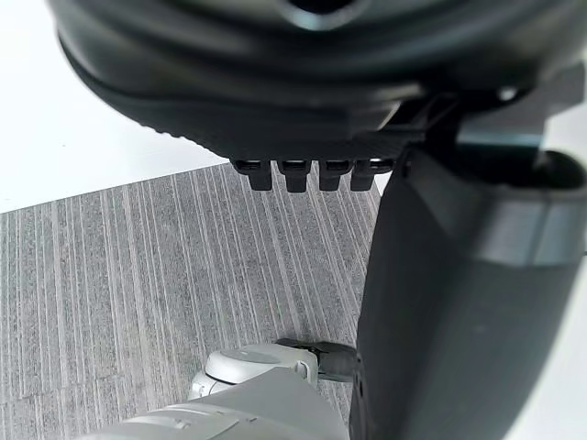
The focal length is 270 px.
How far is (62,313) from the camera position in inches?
22.71

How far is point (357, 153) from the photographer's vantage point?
0.228 feet

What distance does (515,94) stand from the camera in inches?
1.73

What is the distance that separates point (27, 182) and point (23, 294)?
0.242 meters

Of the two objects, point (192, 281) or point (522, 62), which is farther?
point (192, 281)

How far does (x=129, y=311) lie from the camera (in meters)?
0.585

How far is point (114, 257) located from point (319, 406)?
60.1 cm

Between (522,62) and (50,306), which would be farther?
(50,306)

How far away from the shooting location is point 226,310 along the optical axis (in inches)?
23.33

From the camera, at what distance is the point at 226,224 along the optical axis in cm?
64.4

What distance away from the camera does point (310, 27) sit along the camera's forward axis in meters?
0.039

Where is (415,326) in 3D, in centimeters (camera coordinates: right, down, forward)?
(2.0, 1.7, 5.0)

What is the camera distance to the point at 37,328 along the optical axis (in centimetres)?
56.6

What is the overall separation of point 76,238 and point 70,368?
0.274 m

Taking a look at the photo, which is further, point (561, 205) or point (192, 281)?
point (192, 281)

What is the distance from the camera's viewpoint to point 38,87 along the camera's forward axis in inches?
15.41

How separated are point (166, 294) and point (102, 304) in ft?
0.440

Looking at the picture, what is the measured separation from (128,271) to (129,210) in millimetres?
146

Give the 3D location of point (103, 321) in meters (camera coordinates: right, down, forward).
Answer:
(-0.427, 0.185, 0.577)

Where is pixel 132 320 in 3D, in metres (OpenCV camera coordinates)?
(-0.367, 0.184, 0.581)

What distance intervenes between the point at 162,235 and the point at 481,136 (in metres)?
0.687
